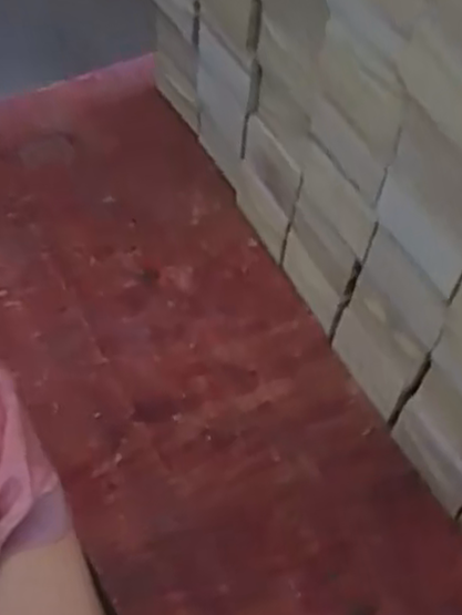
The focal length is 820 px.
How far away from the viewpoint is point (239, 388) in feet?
2.69

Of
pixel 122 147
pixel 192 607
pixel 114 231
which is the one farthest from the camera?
pixel 122 147

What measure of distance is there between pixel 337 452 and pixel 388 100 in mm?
323

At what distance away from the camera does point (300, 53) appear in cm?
75.2

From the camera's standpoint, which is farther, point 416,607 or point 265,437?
point 265,437

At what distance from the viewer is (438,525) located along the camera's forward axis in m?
0.74

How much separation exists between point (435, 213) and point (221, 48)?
1.195ft

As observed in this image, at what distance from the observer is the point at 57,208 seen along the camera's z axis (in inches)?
37.88

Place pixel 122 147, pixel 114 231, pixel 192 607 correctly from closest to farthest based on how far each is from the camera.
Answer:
pixel 192 607 → pixel 114 231 → pixel 122 147

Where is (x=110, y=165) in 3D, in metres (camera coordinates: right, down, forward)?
(-0.149, -0.169, 1.034)

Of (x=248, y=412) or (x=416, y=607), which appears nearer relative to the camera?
(x=416, y=607)

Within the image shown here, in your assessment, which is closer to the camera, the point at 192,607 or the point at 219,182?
the point at 192,607

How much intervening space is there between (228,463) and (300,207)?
26.4 centimetres

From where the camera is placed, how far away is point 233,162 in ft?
3.07

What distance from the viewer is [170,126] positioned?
3.437 feet

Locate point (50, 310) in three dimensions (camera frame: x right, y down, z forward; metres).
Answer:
(-0.186, 0.004, 0.845)

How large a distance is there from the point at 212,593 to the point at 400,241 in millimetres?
336

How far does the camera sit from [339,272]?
812 mm

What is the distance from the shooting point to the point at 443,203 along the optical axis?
620mm

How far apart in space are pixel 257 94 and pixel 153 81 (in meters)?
0.24

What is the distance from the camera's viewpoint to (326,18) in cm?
67.0

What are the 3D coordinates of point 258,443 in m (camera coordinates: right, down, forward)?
(0.027, 0.132, 0.786)

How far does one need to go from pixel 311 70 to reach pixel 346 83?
0.06 metres
